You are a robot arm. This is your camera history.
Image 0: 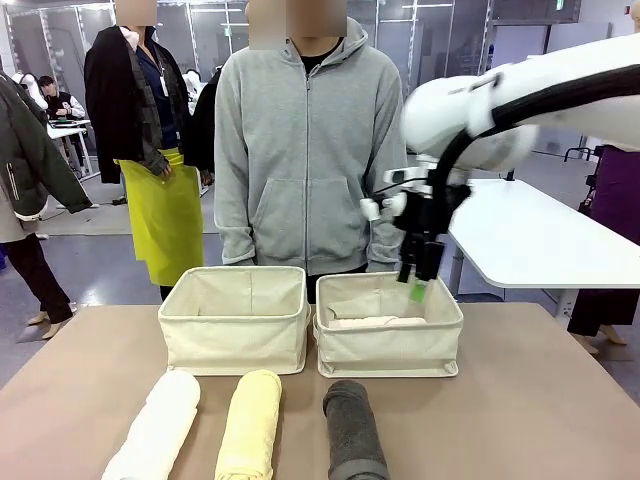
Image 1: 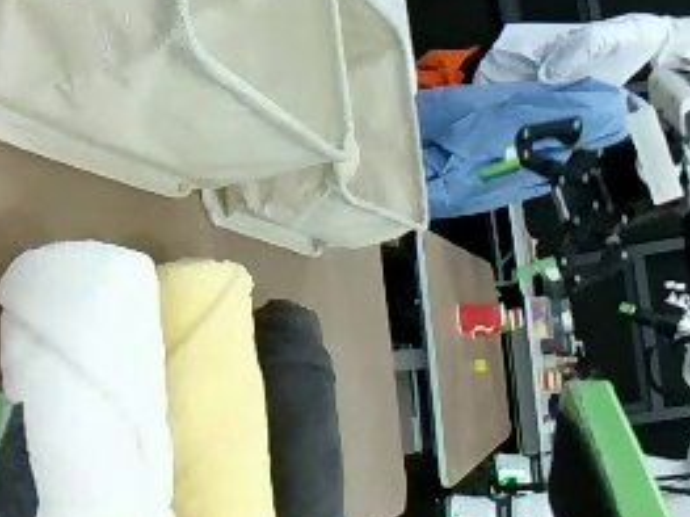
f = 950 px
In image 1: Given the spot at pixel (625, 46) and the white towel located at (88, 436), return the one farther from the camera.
the spot at pixel (625, 46)
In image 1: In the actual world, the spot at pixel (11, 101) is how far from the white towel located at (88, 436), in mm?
169 mm
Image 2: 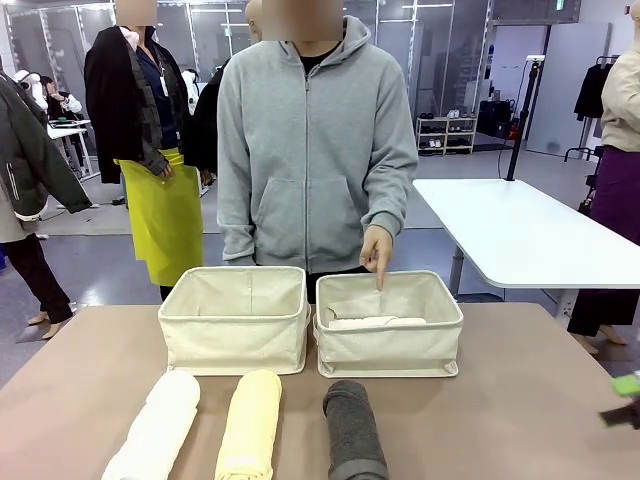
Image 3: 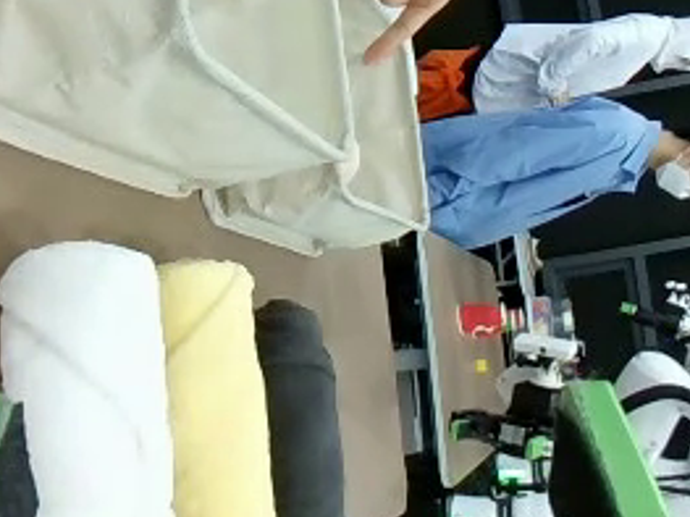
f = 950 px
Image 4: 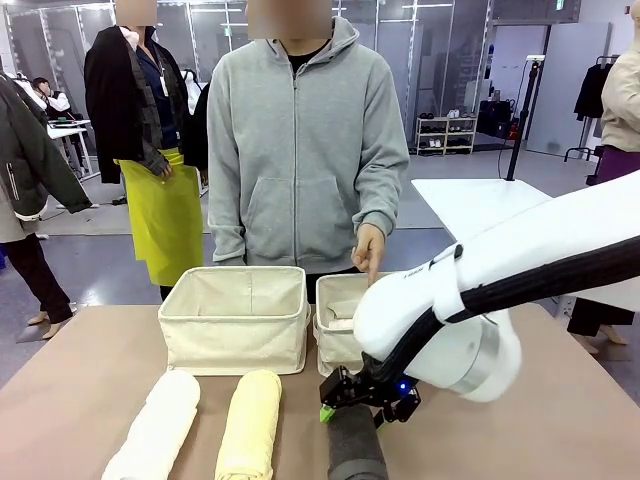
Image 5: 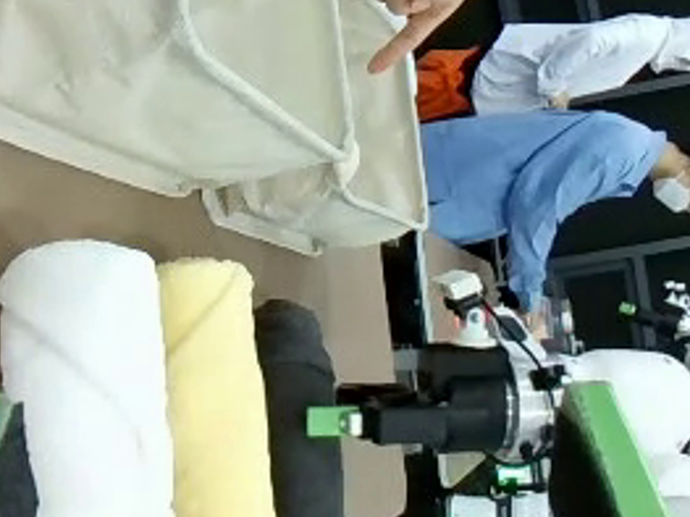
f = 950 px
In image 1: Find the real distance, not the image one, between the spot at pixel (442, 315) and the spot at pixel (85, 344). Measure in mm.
1743 mm
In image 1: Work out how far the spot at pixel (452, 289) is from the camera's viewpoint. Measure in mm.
2300 mm
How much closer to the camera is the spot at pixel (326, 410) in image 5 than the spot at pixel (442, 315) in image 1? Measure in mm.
1441 mm
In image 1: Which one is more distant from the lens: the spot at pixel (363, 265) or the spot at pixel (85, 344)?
the spot at pixel (363, 265)
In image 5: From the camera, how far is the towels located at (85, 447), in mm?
427 mm
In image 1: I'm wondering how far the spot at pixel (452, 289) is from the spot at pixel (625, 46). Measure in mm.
1168 mm
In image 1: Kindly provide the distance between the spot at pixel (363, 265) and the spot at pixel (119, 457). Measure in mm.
748 mm
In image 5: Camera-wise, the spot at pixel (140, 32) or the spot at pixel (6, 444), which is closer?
the spot at pixel (6, 444)
